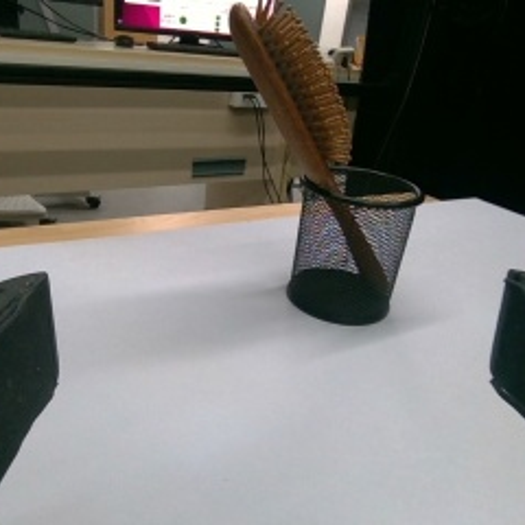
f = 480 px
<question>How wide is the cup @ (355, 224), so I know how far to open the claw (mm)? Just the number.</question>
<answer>74</answer>
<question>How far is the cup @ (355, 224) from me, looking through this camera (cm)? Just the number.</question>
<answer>31.7</answer>
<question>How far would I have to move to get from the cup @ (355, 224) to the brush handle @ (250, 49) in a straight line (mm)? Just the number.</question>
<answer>130</answer>
